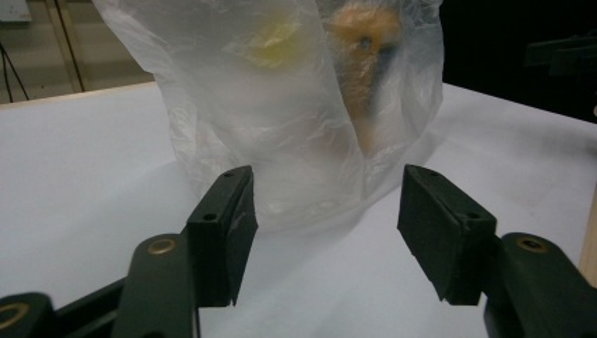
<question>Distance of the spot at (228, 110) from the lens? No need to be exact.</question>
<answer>0.18 m</answer>
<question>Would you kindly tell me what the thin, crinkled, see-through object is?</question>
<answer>A plastic bag</answer>
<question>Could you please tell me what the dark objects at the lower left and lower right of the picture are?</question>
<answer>They appear to be the two fingers of a gripper.</answer>
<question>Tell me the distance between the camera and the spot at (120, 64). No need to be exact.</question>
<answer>1.40 m</answer>
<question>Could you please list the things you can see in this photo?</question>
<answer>A translucent plastic bag with yellow and orange items inside, a white tabletop, two dark gripper fingers, and some thin dark cables in the background.</answer>
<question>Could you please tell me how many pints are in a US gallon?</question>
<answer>Eight pints</answer>
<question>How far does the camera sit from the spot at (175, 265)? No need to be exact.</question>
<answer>0.06 m</answer>
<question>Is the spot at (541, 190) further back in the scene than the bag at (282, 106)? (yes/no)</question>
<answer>yes</answer>
